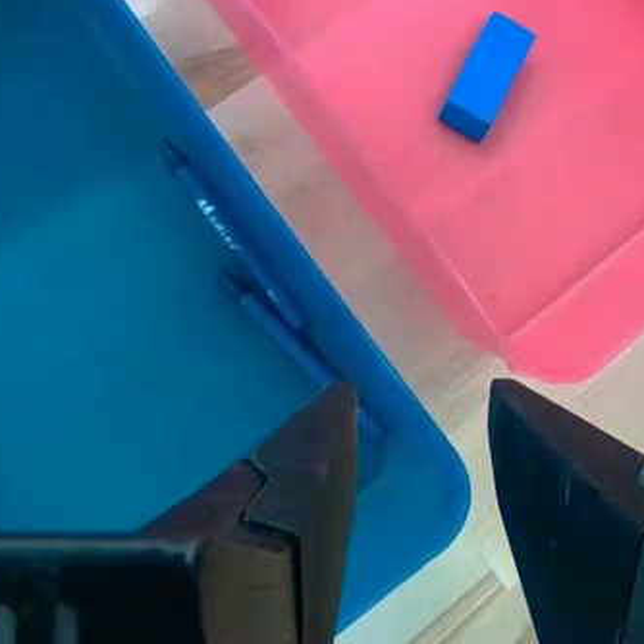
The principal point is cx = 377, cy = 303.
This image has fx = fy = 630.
**Question:** Find the displacement vector from the gripper fingertips to the blue eraser, in cm, with components along the camera axes, x right, y down, z forward.
**Answer:** (3.4, -10.8, 13.7)

